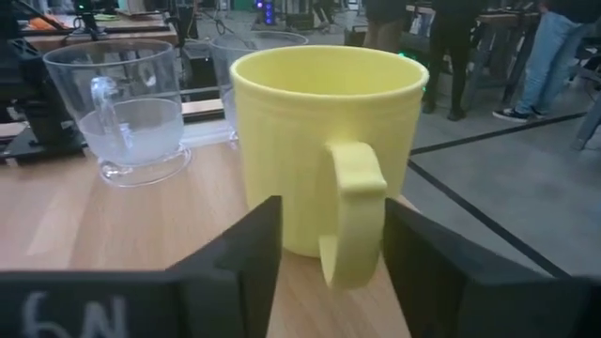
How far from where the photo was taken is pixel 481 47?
112.05 inches

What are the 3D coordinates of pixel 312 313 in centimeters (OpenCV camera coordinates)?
(0.5, 6.3, 13.4)

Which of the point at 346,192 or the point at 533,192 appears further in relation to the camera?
the point at 533,192

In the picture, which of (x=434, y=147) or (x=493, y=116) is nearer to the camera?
(x=434, y=147)

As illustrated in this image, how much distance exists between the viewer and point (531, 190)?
6.124ft

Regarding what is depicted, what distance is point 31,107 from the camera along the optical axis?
482mm

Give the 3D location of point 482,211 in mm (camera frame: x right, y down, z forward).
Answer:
(1011, 231, 1690)

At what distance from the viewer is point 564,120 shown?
9.097 feet

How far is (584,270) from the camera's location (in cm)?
134.7

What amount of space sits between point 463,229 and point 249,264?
5.773 ft

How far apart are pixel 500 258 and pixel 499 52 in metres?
3.58

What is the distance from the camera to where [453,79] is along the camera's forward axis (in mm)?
2863

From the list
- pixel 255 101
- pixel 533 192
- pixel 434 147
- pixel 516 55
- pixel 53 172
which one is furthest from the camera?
pixel 516 55

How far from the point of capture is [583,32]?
8.310ft

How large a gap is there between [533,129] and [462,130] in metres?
0.66

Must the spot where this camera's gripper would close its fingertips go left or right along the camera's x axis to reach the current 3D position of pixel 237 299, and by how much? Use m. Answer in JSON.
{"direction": "left", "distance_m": 0.024}

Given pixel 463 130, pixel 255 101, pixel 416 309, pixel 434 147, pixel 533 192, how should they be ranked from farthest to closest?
pixel 463 130, pixel 434 147, pixel 533 192, pixel 255 101, pixel 416 309

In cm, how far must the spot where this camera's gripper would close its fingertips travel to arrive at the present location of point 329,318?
5.1

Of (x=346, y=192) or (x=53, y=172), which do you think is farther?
(x=53, y=172)

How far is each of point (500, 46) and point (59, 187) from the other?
139.13 inches

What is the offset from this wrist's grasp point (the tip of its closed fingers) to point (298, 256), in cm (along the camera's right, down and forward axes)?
(-1.2, 2.7, 5.1)

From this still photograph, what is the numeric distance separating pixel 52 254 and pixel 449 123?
9.437 ft

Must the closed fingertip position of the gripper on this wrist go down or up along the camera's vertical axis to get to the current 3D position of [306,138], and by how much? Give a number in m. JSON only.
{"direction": "up", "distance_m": 0.030}

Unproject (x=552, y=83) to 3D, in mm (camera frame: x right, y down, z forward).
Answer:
(2241, -777, 2687)

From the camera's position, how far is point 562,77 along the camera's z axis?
8.683 ft

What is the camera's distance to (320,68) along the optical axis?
0.564 feet

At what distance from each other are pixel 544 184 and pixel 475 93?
169.4 cm
